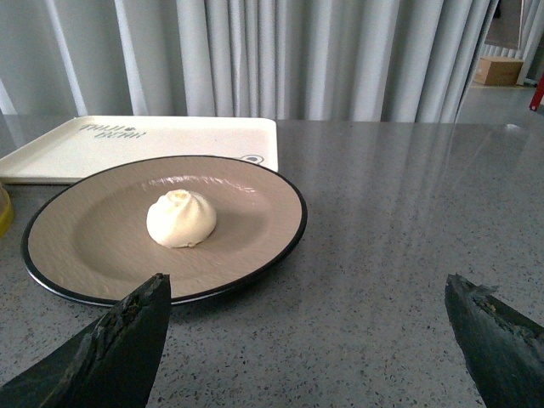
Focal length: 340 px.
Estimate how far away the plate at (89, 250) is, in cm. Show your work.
Real span ≈ 21.2 cm
Edges: (24, 231), (304, 228)
Apparent span = √((304 − 24)² + (231 − 228)²) = 280 px
Distance = focal length × real span ÷ apparent span = 340 × 21.2 ÷ 280 = 25.7 cm
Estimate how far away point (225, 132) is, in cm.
61.1
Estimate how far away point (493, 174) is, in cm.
48.3
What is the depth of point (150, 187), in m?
0.351
